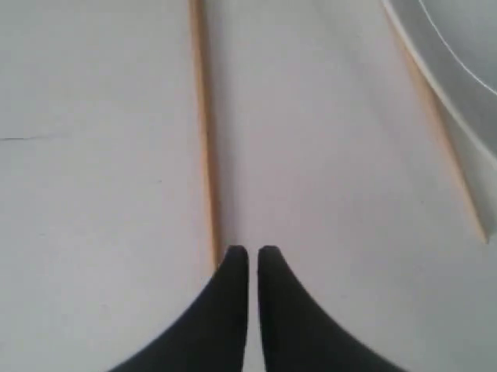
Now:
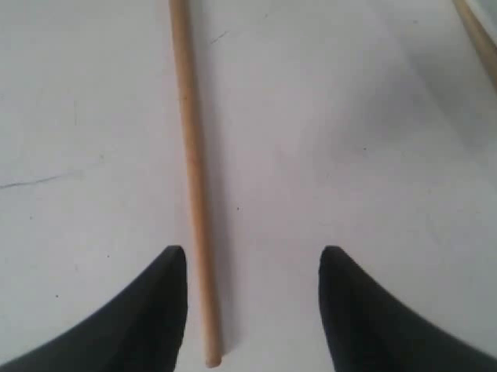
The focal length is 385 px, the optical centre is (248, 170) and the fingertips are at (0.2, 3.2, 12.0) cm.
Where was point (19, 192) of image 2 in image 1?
[14, 144]
